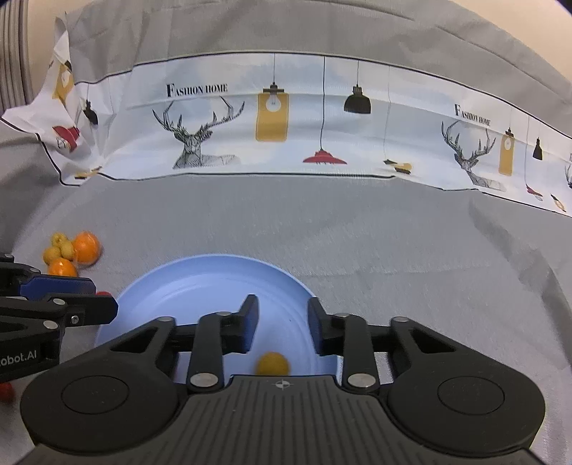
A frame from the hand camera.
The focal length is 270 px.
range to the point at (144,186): 39 centimetres.
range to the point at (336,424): 4 centimetres.
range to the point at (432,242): 32 centimetres.
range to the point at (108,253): 28 centimetres.
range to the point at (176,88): 45 centimetres.
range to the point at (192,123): 49 centimetres.
